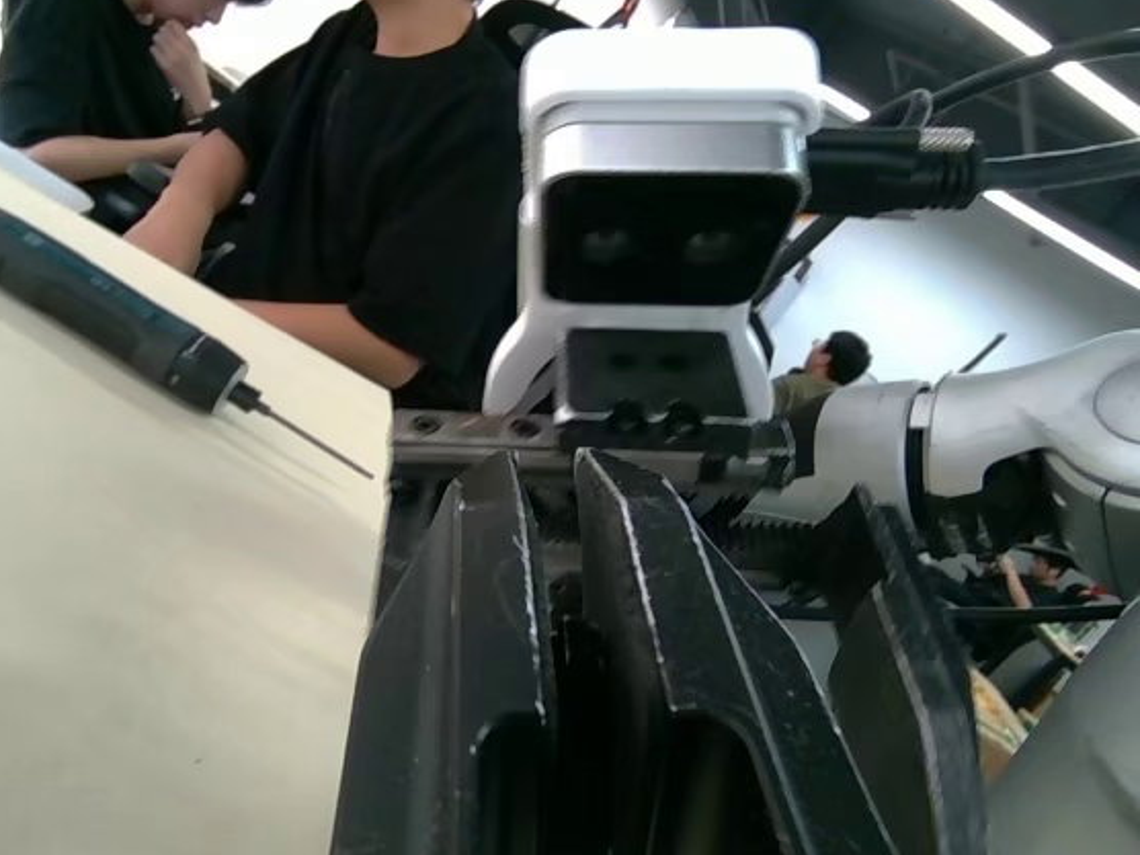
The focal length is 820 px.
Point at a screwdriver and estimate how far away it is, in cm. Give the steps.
Pixel: (35, 267)
Edges: (145, 379), (181, 321)
Apparent size = √((181 - 145)² + (379 - 321)²) = 68 px
Actual size ≈ 3.8 cm
Distance = focal length · actual size / apparent size = 820 · 3.8 / 68 = 45.8 cm
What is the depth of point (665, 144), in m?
0.12
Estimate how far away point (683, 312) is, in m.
0.15
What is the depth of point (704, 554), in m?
0.07
